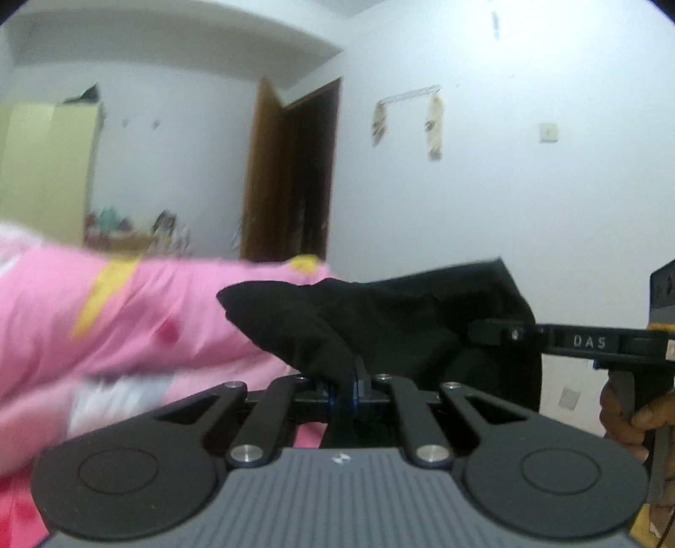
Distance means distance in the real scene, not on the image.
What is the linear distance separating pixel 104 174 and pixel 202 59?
4.284 feet

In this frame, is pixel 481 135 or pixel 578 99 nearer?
pixel 578 99

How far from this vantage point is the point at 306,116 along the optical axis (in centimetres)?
238.5

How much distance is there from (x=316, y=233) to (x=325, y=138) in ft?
2.446

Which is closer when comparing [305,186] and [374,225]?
[374,225]

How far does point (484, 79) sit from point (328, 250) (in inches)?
60.13

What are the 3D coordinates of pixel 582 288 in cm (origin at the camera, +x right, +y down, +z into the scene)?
(94.9, 0.5, 95.6)

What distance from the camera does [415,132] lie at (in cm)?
153.7

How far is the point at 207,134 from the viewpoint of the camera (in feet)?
7.424

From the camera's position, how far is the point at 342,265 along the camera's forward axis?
6.955 feet

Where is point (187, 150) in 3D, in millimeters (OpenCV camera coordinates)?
(-1250, -1125, 2196)

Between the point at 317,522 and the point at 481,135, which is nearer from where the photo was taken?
the point at 317,522

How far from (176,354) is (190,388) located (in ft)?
0.209

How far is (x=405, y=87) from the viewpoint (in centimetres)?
154.5

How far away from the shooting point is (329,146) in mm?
2154

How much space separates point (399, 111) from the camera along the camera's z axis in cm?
160.1

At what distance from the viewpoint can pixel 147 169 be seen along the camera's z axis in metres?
2.029
